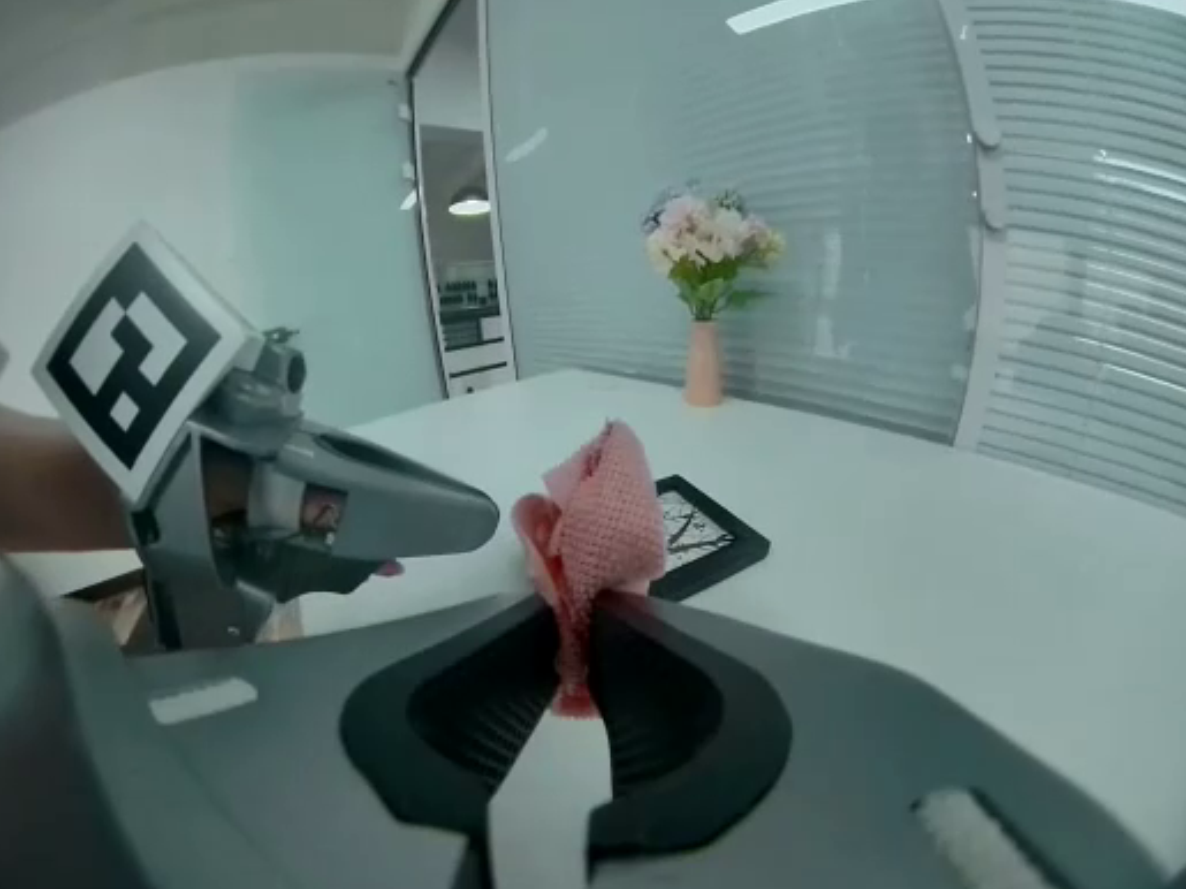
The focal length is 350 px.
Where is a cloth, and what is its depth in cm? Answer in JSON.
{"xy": [593, 517], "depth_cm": 10.5}
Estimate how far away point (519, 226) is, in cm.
91.4
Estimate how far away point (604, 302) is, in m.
0.750
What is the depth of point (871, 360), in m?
0.380
